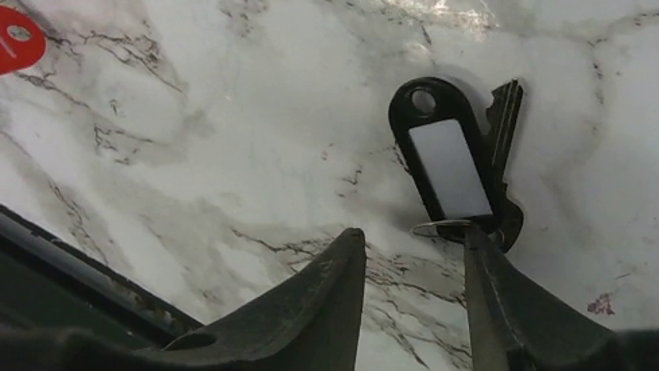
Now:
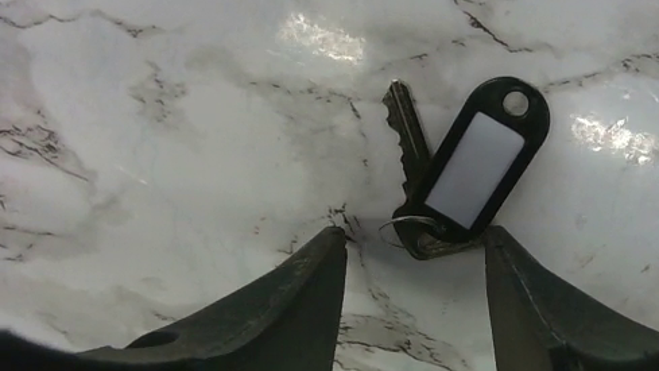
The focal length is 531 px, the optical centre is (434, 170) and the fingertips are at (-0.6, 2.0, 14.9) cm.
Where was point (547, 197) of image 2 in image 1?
[629, 148]
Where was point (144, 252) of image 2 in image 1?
[225, 168]
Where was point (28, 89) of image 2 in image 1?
out of view
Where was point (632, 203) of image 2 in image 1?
out of view
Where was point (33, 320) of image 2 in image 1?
[134, 221]
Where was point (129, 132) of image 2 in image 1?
[217, 46]
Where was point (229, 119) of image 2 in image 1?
[305, 37]
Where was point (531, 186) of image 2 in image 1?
[611, 135]
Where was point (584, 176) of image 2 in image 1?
out of view
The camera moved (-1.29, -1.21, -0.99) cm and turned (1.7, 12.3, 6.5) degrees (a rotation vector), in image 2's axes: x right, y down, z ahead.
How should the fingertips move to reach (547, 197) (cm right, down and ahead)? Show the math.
Match in image 1: (629, 148)
Lens distortion: small
Corrected for the turn = (629, 148) rotated by (-1.7, -12.3, -6.5) degrees = (505, 150)
Shift in y = 150 − 197 = -47 px
Pixels from centre = 150 − 170 = -20 px
Depth = (focal length × move down − pixels from centre × move ahead) ÷ shift = (531 × (-1.21) − (-20) × (-0.99)) ÷ (-47) = (-642.51 − 19.8) ÷ (-47) = -662.31 ÷ (-47) = 14.1 cm
Right of the camera = (x − centre x) × depth ÷ focal length = (547 − 434) × 14.1 ÷ 531 = 3.0 cm
Down from the camera = (y − centre y) × depth ÷ focal length = (197 − 170) × 14.1 ÷ 531 = 0.7 cm
From the fingertips = (right, down, depth) − fingertips = (3.0, 0.7, 14.1) − (-0.6, 2.0, 14.9) = (3.6, -1.3, -0.8) cm
Between the fingers? maybe
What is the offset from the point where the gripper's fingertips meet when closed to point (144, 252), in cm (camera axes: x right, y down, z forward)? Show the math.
Match in image 1: (225, 168)
Lens distortion: small
Corrected for the turn = (225, 168) rotated by (-1.7, -12.3, -6.5) degrees = (81, 218)
Shift in x = 81 − 144 = -63 px
Pixels from centre = 81 − 434 = -353 px
Depth = (focal length × move right − pixels from centre × move ahead) ÷ shift = (531 × (-1.29) − (-353) × (-0.99)) ÷ (-63) = (-684.99 − 349.47) ÷ (-63) = -1034.46 ÷ (-63) = 16.4 cm
Right of the camera = (x − centre x) × depth ÷ focal length = (144 − 434) × 16.4 ÷ 531 = -9.0 cm
Down from the camera = (y − centre y) × depth ÷ focal length = (252 − 170) × 16.4 ÷ 531 = 2.5 cm
From the fingertips = (right, down, depth) − fingertips = (-9.0, 2.5, 16.4) − (-0.6, 2.0, 14.9) = (-8.4, 0.5, 1.5) cm
Between the fingers? no
